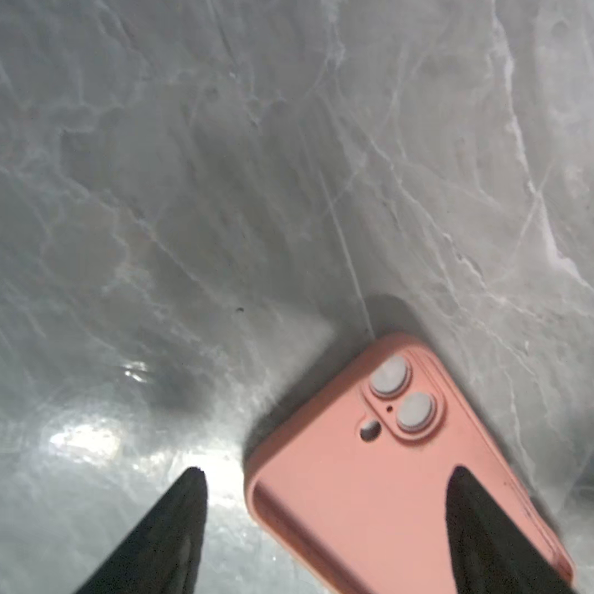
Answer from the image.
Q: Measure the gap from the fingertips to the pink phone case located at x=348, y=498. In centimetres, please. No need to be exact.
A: 4
